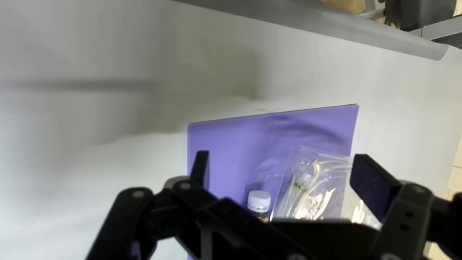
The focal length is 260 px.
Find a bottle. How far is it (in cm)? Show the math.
Position in the image: (258, 200)
Opposite edges: (247, 204), (269, 206)
Apparent span = sqrt((269 - 247)^2 + (206 - 204)^2) = 22 px
True span ≈ 2.2 cm
Depth = focal length * true span / apparent span = 260 * 2.2 / 22 = 26.0 cm
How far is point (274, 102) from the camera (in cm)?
26.2
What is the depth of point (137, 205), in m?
0.10
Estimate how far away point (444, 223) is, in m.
0.11
